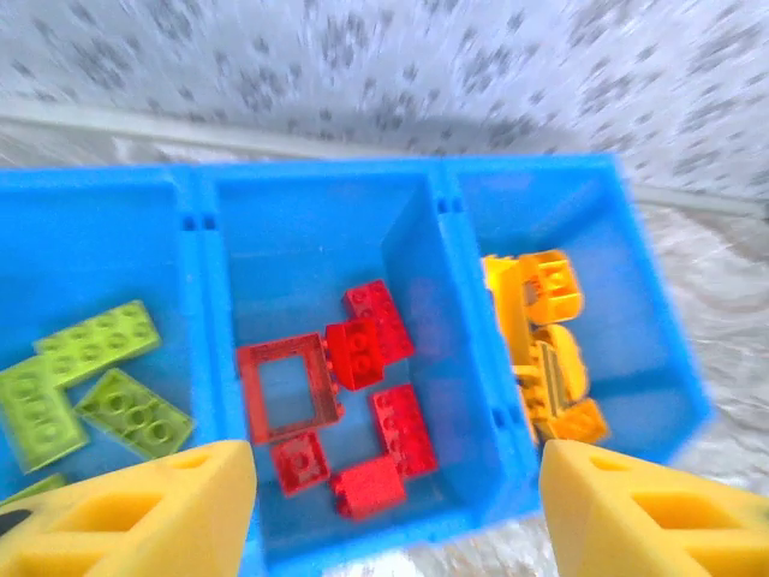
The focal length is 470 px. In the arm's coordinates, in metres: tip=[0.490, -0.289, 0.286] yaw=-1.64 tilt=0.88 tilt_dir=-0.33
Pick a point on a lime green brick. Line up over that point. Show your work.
Lime green brick: at (43, 427)
Going straight down, the gripper lands at: (287, 477)
Offset right in the picture: about -0.148 m
Offset up in the picture: about 0.028 m
Picture right, in the arm's axes = (cos(yaw), sin(yaw)) = (cos(-1.64), sin(-1.64)) = (-0.069, -0.998)
Picture up, in the arm's axes = (-sin(yaw), cos(yaw)) = (0.998, -0.069)
Move = offset right * picture right + offset up * picture up = -0.148 * (-0.069, -0.998) + 0.028 * (0.998, -0.069) = (0.038, 0.146) m
Goal = tip + move = (0.490, -0.289) + (0.038, 0.146) = (0.528, -0.143) m
Length of the move = sqrt(0.038^2 + 0.146^2) = 0.151 m
Lined up before moving (within 0.02 m)? 0.151 >= 0.02, so no
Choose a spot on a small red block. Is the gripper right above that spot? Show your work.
Small red block: at (367, 489)
Going straight down, the gripper lands at: (287, 477)
Offset right in the picture: about 0.052 m
Offset up in the picture: about -0.007 m
Picture right, in the arm's axes = (cos(yaw), sin(yaw)) = (cos(-1.64), sin(-1.64)) = (-0.069, -0.998)
Picture up, in the arm's axes = (-sin(yaw), cos(yaw)) = (0.998, -0.069)
Move = offset right * picture right + offset up * picture up = 0.052 * (-0.069, -0.998) + (-0.007) * (0.998, -0.069) = (-0.011, -0.051) m
Goal = tip + move = (0.490, -0.289) + (-0.011, -0.051) = (0.479, -0.340) m
Length of the move = sqrt((-0.011)^2 + (-0.051)^2) = 0.052 m
Lined up (within 0.02 m)? 0.052 >= 0.02, so no
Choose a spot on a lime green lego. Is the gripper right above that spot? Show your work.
Lime green lego: at (121, 333)
Going straight down, the gripper lands at: (287, 477)
Offset right in the picture: about -0.114 m
Offset up in the picture: about 0.087 m
Picture right, in the arm's axes = (cos(yaw), sin(yaw)) = (cos(-1.64), sin(-1.64)) = (-0.069, -0.998)
Picture up, in the arm's axes = (-sin(yaw), cos(yaw)) = (0.998, -0.069)
Move = offset right * picture right + offset up * picture up = -0.114 * (-0.069, -0.998) + 0.087 * (0.998, -0.069) = (0.095, 0.108) m
Goal = tip + move = (0.490, -0.289) + (0.095, 0.108) = (0.585, -0.181) m
Length of the move = sqrt(0.095^2 + 0.108^2) = 0.144 m
Lined up (within 0.02 m)? 0.144 >= 0.02, so no
